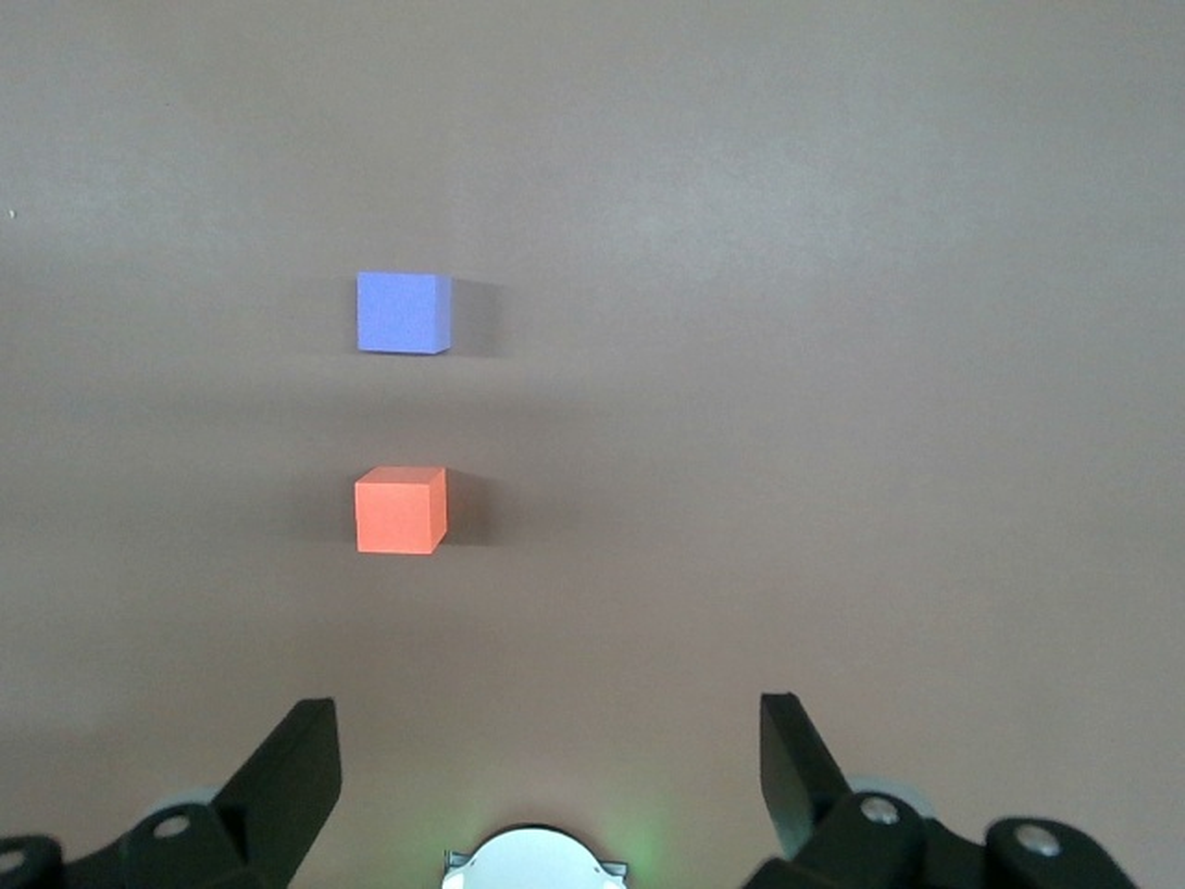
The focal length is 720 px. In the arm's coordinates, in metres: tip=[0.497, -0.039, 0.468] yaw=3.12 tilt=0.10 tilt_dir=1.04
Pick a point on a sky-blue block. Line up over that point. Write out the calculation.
Sky-blue block: pixel (404, 310)
Where the gripper would land: (604, 407)
Gap right in the picture ≈ -0.152 m
Gap up in the picture ≈ 0.087 m
Picture right, in the arm's axes = (cos(yaw), sin(yaw)) = (cos(3.12), sin(3.12)) = (-1.000, 0.022)
Picture up, in the arm's axes = (-sin(yaw), cos(yaw)) = (-0.022, -1.000)
Move = gap right × picture right + gap up × picture up = -0.152 × (-1.000, 0.022) + 0.087 × (-0.022, -1.000) = (0.150, -0.090) m
Target = tip + move = (0.497, -0.039) + (0.150, -0.090) = (0.647, -0.129) m
Distance to move = √(0.150² + (-0.090)²) = 0.175 m
Lined up already (within 0.02 m)? 0.175 ≥ 0.02, so no
